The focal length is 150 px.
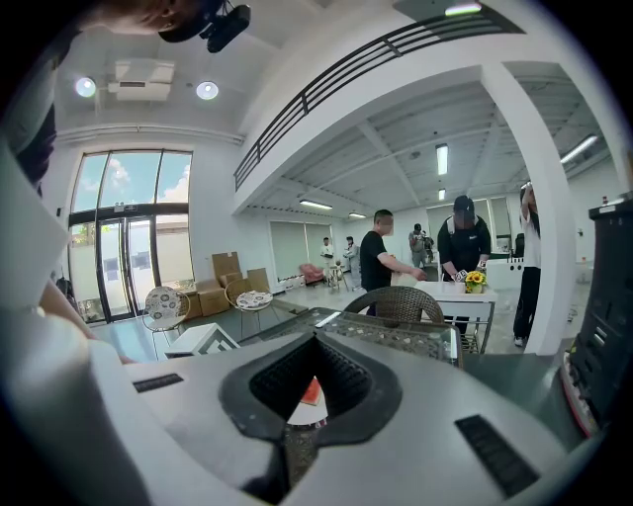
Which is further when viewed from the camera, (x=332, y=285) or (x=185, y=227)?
(x=332, y=285)

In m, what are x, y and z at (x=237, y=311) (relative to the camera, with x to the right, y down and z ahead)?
(-1.559, 1.039, 2.650)

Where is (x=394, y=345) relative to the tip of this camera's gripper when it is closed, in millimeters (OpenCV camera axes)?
(226, 193, 257)

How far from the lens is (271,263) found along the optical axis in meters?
4.653

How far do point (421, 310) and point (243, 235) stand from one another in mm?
4389

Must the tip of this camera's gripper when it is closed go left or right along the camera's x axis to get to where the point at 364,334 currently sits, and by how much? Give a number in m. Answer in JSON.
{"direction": "right", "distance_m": 0.163}

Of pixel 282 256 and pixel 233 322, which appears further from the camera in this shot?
pixel 282 256

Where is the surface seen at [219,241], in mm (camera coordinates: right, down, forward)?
(-2601, -463, 3536)

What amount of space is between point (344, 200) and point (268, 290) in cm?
363.1

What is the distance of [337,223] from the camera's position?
649.6cm

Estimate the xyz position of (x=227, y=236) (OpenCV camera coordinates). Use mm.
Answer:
(-2432, -610, 3699)

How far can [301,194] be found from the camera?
372.7cm

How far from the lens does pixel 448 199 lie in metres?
4.297

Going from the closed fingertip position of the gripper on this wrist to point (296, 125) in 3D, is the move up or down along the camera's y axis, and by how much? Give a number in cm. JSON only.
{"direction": "up", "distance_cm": 194.6}

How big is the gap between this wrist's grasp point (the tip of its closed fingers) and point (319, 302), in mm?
3605

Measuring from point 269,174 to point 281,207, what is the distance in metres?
2.467

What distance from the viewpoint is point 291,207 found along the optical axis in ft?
15.526

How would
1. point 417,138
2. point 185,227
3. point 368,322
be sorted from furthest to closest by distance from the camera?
1. point 185,227
2. point 417,138
3. point 368,322

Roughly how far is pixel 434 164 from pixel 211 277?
19.486 ft

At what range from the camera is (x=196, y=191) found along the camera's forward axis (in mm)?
3064

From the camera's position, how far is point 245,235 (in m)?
4.068

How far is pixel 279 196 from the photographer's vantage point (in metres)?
3.697

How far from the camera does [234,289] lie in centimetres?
305.8

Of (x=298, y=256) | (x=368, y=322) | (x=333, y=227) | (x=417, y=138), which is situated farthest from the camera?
(x=333, y=227)

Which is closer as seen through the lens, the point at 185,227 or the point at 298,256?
the point at 185,227

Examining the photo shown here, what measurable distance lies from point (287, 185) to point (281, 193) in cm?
70.3

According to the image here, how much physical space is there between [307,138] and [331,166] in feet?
3.815
